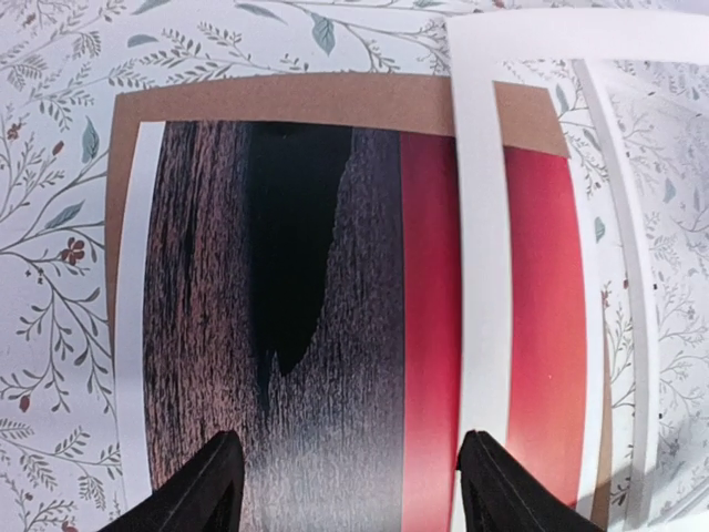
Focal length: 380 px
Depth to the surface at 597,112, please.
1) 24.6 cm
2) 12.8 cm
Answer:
1) 24.6 cm
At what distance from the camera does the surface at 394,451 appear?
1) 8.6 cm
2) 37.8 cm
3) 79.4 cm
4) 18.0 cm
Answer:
4) 18.0 cm
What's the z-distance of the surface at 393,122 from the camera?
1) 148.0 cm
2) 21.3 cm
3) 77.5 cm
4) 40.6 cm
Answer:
2) 21.3 cm
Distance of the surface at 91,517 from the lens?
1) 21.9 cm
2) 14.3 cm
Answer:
2) 14.3 cm
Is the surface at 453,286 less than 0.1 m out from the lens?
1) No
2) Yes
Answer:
1) No
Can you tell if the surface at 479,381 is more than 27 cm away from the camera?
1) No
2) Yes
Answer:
1) No
